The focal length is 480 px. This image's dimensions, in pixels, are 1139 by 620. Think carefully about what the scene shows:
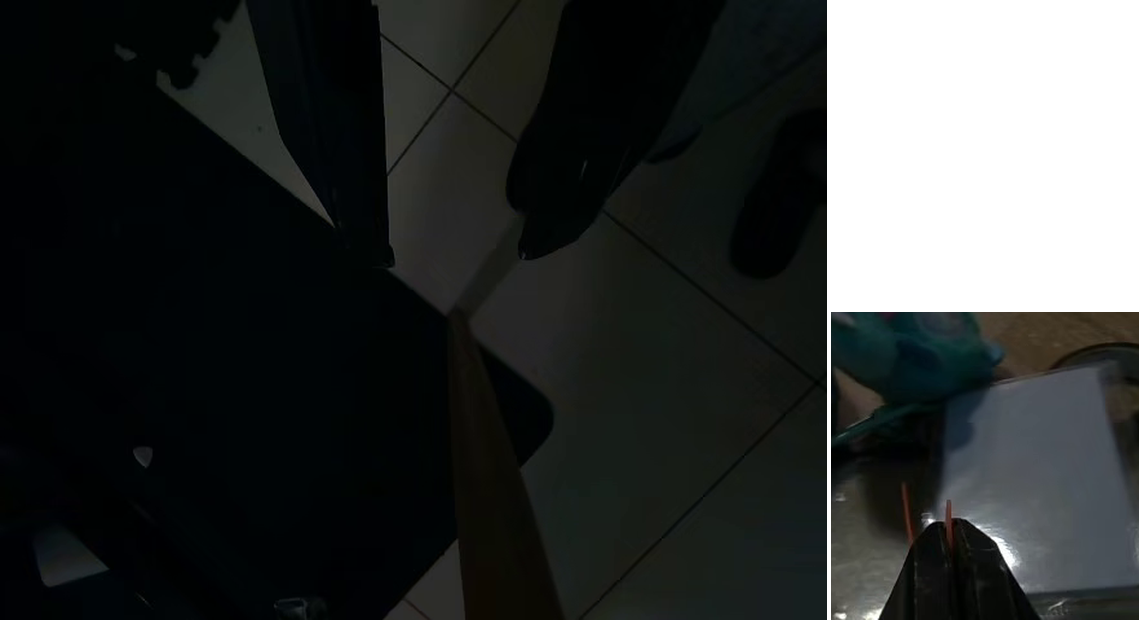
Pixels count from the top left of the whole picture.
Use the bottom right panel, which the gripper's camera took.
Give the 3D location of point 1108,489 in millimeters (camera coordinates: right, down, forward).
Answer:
(36, 7, 150)

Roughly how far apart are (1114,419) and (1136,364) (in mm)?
36

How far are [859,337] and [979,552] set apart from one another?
0.10m

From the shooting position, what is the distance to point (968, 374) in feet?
0.63

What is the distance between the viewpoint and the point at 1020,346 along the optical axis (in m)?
0.24

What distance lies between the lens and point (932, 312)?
0.18 meters

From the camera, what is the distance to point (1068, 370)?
0.19 meters

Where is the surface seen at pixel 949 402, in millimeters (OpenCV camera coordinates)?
(-14, -25, 191)

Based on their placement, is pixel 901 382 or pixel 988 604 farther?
pixel 901 382

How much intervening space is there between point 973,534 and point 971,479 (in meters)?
0.07

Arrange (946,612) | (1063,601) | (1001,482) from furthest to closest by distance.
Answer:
(1001,482), (1063,601), (946,612)

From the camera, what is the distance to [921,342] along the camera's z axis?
17.4 cm

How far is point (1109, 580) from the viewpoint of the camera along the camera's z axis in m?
0.13

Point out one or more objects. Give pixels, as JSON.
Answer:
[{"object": "clear plastic sleeve", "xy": [1034, 507]}]

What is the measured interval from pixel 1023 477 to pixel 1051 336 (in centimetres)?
10.9

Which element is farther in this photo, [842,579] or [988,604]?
[842,579]

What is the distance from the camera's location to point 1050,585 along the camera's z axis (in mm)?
132

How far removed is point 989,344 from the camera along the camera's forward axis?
0.687 ft
